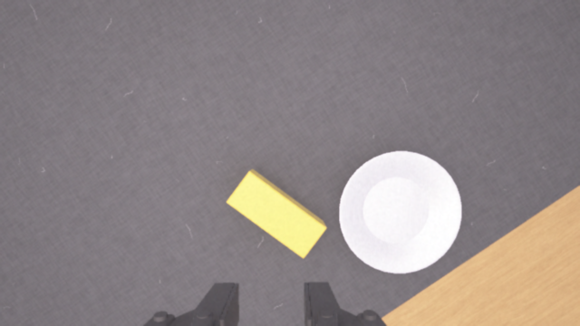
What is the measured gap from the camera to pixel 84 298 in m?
0.429

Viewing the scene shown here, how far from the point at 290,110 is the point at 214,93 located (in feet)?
0.322

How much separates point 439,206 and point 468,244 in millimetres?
69

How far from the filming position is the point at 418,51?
42.0 centimetres

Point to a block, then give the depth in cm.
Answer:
(277,213), 38.6 cm

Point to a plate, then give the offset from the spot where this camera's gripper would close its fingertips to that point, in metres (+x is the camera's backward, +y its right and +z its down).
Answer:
(400,212), offset (-0.274, 0.149, 0.000)

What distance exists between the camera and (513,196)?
43.1cm

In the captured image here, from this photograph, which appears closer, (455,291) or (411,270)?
(411,270)

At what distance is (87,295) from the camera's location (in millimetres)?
429

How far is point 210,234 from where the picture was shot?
42.7 centimetres

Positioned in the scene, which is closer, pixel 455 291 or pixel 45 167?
pixel 45 167

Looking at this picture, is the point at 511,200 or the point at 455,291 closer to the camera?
the point at 511,200

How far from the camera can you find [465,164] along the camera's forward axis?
428mm

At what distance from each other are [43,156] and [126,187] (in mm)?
111

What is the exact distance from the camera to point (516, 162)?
0.429 meters

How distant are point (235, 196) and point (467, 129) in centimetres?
30.4

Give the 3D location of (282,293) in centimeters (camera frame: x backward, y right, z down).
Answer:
(-43.3, -1.0, 17.0)

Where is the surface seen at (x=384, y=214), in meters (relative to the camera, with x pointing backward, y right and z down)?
(-0.426, 0.121, 0.066)

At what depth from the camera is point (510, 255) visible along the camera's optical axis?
1.144 metres
